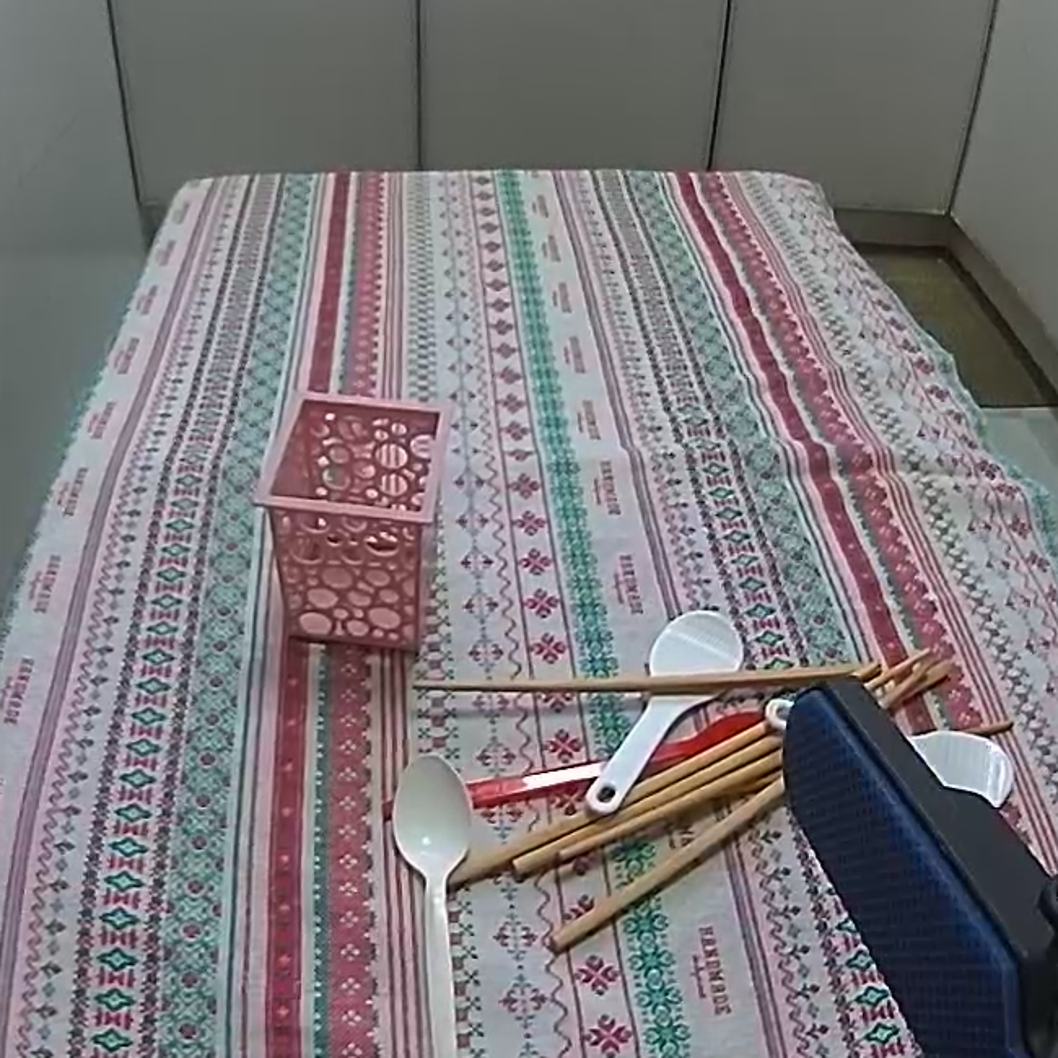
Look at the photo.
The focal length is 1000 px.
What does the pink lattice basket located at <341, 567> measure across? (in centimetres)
Around 7.3 cm across.
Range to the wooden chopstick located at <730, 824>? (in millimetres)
The wooden chopstick located at <730, 824> sits about 394 mm away.
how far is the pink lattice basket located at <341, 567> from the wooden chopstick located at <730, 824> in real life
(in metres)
They're about 0.213 m apart.
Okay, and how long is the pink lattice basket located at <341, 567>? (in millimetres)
Around 122 mm long.
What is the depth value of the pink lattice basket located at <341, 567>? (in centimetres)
I'd say 45.6 cm.
